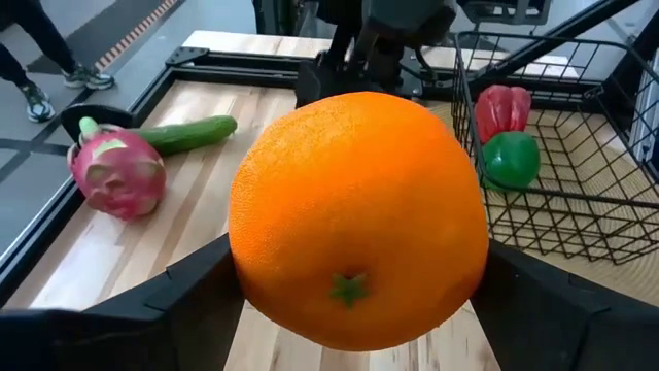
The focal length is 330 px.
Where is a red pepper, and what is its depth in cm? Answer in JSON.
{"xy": [505, 102], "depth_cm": 44.0}
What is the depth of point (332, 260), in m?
0.077
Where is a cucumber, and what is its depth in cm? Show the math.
Position in the image: (177, 138)
Opposite edges: (184, 124), (188, 150)
Apparent span = √((188 − 184)² + (150 − 124)²) = 26 px
Real span ≈ 3.6 cm
Depth = focal length × real span / apparent span = 330 × 3.6 / 26 = 45.7 cm
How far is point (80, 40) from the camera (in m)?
2.409
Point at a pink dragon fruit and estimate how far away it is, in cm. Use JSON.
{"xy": [115, 163], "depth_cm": 34.1}
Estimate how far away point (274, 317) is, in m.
0.087
